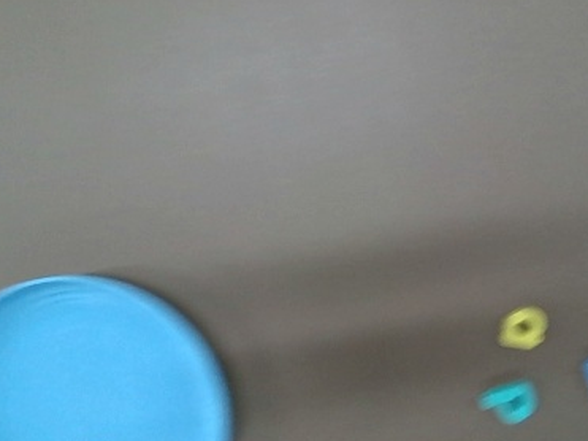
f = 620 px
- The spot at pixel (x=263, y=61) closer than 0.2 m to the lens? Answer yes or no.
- no
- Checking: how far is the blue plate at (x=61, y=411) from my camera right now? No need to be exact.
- approx. 0.44 m
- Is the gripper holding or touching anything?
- No gripper is visible in the photo, and nothing can be seen being held or touched.
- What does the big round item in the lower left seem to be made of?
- Probably plastic
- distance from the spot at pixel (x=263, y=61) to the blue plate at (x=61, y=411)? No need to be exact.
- approx. 0.28 m
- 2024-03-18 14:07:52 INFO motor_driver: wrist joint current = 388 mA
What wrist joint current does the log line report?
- 388 mA
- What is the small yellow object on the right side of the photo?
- It is a small, blurry yellow piece with a hole in the middle, but exactly what it is isn't clear.
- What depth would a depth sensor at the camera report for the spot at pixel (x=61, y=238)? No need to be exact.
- approx. 0.43 m
